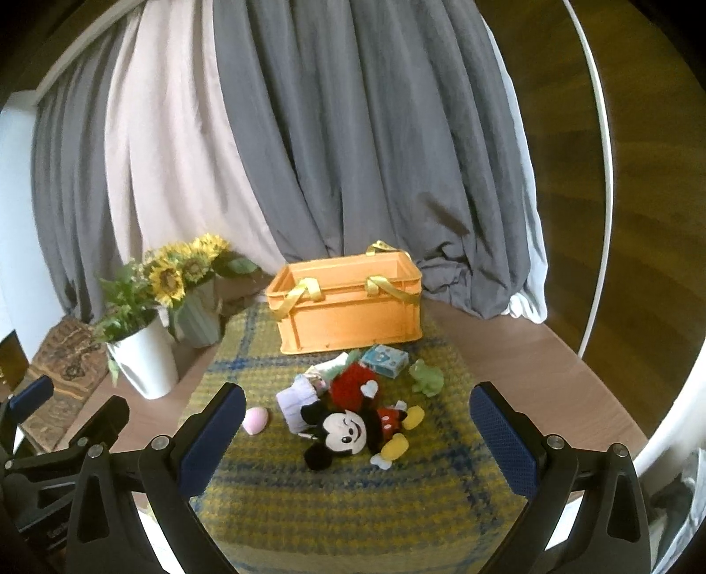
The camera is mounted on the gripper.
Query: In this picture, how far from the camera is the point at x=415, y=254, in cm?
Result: 73.4 cm, roughly.
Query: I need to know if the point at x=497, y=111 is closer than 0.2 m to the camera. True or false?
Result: False.
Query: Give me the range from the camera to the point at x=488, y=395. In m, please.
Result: It's about 0.086 m away.
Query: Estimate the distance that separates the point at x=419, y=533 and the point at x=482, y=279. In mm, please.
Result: I'd say 548 mm.
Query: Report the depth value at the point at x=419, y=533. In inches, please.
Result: Its depth is about 8.0 in.
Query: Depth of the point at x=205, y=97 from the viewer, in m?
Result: Estimated at 0.493 m.
